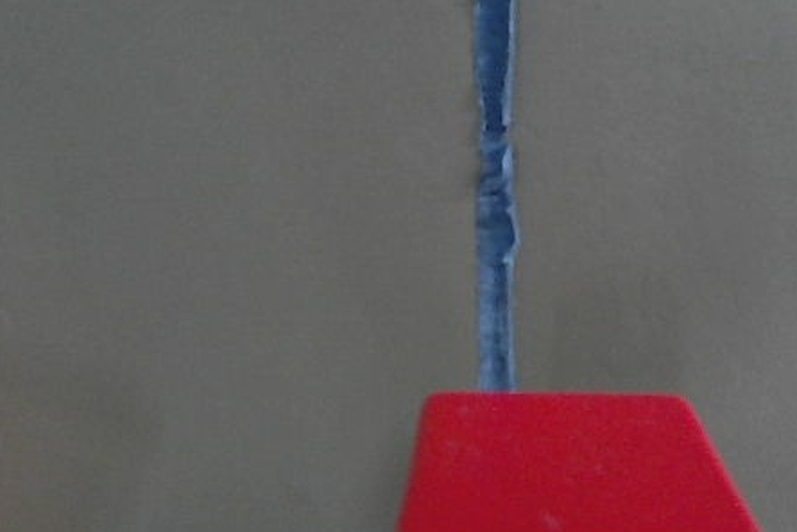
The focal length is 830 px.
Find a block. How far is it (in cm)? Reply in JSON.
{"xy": [541, 493], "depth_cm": 11.4}
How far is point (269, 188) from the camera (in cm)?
18.5
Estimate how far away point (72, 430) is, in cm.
18.8
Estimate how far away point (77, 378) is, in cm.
18.8
